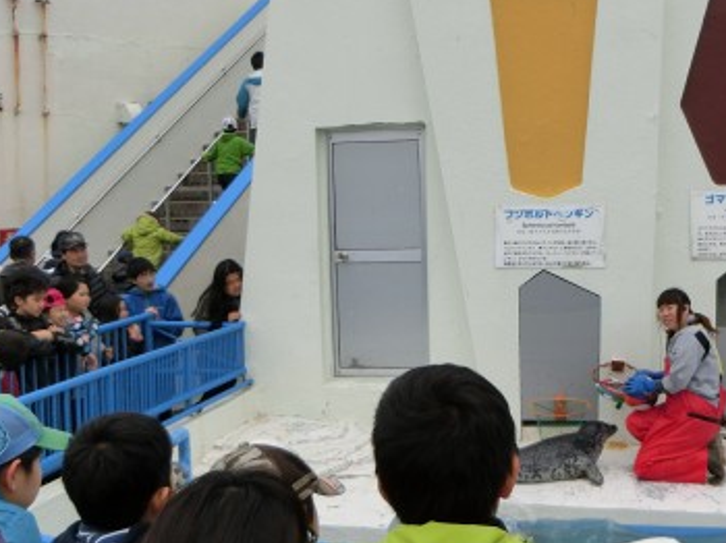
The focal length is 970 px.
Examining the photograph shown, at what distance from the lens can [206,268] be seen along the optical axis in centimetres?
1000

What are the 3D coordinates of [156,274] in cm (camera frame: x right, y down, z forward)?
(-190, 3, 926)

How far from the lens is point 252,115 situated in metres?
11.9

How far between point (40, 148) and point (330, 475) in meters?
8.02

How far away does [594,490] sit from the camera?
6413 millimetres

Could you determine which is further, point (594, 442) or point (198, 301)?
point (198, 301)

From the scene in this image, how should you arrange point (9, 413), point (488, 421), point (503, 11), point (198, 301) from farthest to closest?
point (198, 301) → point (503, 11) → point (9, 413) → point (488, 421)

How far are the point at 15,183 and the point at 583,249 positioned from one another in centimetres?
845

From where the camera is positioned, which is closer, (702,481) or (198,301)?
(702,481)

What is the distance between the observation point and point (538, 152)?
7247 millimetres

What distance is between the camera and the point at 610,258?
278 inches

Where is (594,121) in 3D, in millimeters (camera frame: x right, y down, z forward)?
(1708, -1110, 7050)

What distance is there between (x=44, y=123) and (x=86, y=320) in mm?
7111

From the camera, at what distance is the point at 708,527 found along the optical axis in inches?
229

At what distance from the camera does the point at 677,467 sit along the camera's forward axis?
6.32 m

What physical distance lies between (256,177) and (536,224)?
237cm

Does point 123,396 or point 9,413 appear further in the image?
point 123,396

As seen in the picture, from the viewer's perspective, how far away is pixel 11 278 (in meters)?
6.14

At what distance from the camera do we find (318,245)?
316 inches

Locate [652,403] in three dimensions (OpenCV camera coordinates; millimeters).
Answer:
(1956, 890, 6435)

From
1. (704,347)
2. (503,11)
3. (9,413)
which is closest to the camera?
(9,413)

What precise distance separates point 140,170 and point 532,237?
6927 millimetres

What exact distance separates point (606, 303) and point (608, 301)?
2cm
